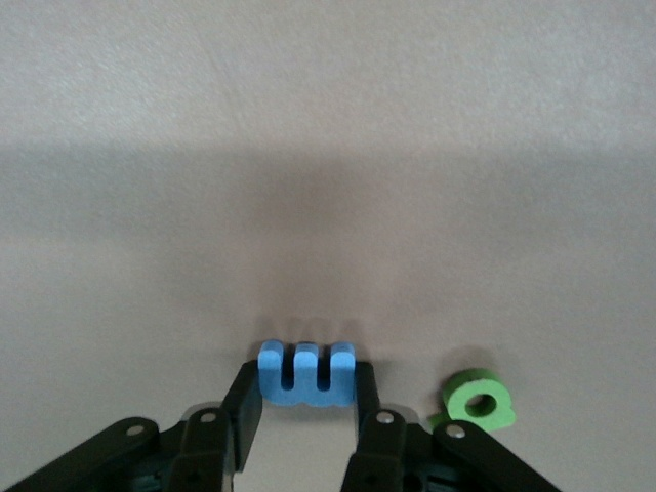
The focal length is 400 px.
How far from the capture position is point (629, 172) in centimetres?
13.1

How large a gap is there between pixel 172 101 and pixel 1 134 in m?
0.061

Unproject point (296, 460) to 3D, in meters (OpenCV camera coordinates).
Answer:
(-0.015, 0.090, 0.169)

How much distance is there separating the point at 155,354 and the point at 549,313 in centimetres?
15.2

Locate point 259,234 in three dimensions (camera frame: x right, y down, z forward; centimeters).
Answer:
(-2.5, -0.6, 14.2)

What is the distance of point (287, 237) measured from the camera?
142 millimetres

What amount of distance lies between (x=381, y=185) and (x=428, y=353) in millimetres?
67

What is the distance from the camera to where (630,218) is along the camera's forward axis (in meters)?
0.136

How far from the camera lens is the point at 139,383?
0.161 meters

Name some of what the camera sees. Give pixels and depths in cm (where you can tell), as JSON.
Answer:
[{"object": "blue letter", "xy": [306, 370], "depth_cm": 14.5}, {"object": "green ring-shaped letter", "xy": [477, 400]}]

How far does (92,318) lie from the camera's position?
15.3 centimetres

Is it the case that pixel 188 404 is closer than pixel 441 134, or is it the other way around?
pixel 441 134

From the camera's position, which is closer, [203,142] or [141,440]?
[141,440]

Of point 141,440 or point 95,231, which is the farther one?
point 95,231

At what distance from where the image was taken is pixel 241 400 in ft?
0.428

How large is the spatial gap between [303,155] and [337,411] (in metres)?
0.102

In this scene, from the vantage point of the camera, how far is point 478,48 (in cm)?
12.2

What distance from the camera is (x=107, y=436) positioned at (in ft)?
0.348
